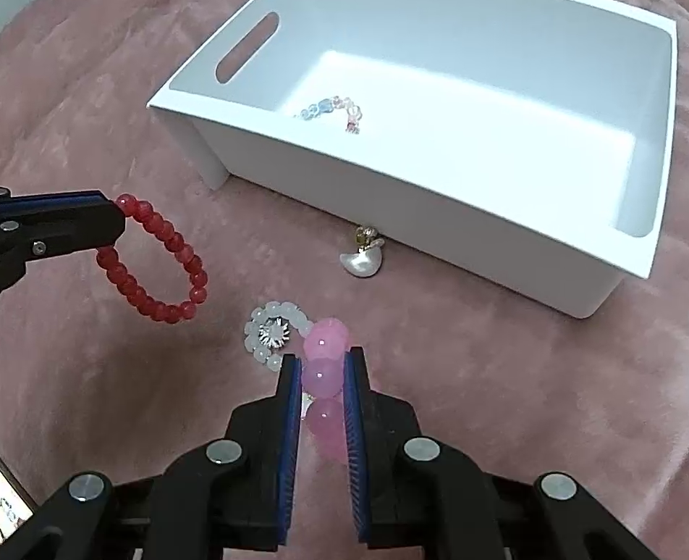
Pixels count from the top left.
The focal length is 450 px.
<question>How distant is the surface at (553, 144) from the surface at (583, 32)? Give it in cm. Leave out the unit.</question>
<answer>8.3</answer>
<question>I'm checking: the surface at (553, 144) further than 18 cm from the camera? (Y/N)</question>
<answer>Y</answer>
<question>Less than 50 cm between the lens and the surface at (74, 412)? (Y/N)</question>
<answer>Y</answer>
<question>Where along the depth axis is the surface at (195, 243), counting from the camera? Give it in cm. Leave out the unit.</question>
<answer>30.3</answer>
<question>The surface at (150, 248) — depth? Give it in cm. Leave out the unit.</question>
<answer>30.4</answer>
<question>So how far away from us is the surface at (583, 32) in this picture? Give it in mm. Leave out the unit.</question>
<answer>216</answer>
